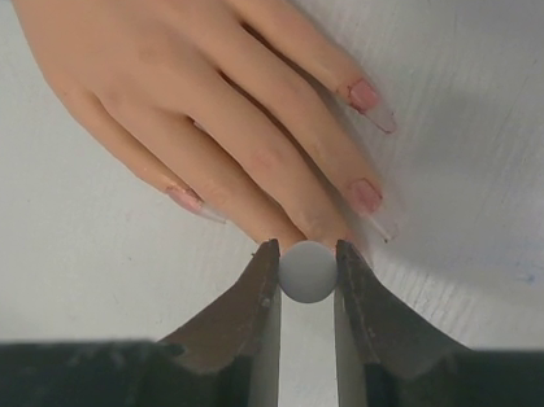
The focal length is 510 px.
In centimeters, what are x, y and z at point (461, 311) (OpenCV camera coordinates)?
(6.4, 3.7, 16.7)

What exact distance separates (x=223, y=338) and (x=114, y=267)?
0.539 ft

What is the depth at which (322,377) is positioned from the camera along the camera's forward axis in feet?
0.648

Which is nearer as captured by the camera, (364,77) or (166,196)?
(364,77)

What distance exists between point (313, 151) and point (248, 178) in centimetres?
2.5

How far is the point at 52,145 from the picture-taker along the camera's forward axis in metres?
0.234

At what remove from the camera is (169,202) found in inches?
8.34

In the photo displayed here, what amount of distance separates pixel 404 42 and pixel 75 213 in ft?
0.534

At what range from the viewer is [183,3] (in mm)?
155

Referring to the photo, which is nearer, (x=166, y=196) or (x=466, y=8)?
(x=466, y=8)

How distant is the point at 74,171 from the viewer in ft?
0.759

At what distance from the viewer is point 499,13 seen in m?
0.143

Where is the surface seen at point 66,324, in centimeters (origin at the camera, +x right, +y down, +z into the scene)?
(-9.9, 5.9, 25.5)

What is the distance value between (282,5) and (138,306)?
145mm

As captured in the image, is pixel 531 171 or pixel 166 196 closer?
pixel 531 171

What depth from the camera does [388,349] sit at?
7.4 centimetres

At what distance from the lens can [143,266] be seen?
226 mm
